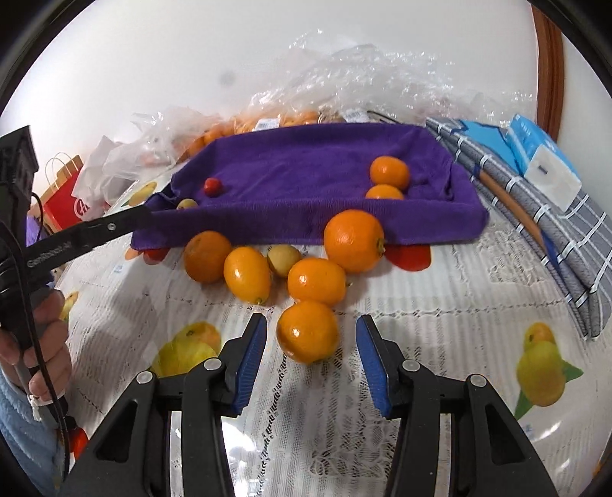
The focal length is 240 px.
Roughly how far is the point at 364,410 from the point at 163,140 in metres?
0.456

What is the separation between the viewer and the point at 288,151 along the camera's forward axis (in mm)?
317

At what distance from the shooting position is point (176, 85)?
0.384 meters

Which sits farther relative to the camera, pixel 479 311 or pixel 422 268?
pixel 422 268

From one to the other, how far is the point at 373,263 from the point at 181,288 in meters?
0.154

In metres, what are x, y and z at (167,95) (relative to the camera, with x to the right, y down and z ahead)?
(-0.362, -0.417, 0.402)

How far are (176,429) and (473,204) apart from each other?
261 mm

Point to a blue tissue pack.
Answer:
(543,160)

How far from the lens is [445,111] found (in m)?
0.307

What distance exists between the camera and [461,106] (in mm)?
308

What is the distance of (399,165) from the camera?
201mm

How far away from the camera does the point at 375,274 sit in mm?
164

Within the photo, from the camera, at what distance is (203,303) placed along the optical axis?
0.164 metres

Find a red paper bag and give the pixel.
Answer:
[65, 191]

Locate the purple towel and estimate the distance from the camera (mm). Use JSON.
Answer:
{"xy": [306, 172], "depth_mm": 264}

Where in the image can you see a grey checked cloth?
(554, 214)

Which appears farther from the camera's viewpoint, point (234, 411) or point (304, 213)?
point (304, 213)

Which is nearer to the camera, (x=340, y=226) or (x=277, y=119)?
(x=340, y=226)

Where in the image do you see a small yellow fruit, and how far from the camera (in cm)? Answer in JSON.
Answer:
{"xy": [284, 260], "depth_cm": 15.8}

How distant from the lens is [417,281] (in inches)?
6.04

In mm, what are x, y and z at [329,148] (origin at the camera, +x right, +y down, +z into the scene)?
(26, -155, 302)

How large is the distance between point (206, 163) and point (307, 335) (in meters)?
0.306
